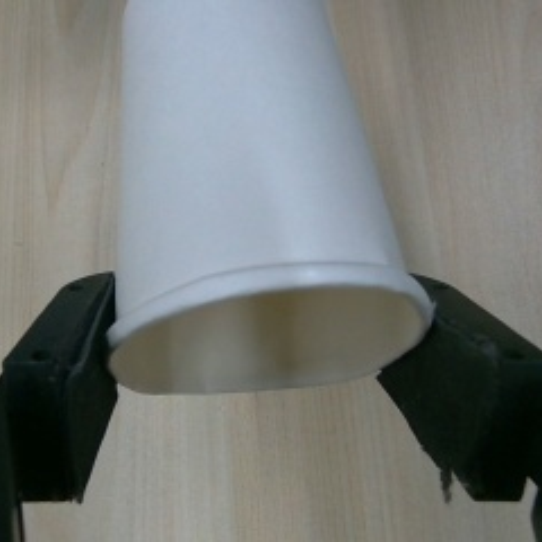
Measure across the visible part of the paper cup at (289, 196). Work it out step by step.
True size ≈ 4.1 cm
Edge pixels: (123, 196), (382, 196)
Size in the image = 382 - 123 = 259 px
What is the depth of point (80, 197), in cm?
20.6
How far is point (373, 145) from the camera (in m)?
0.189
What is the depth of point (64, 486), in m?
0.071
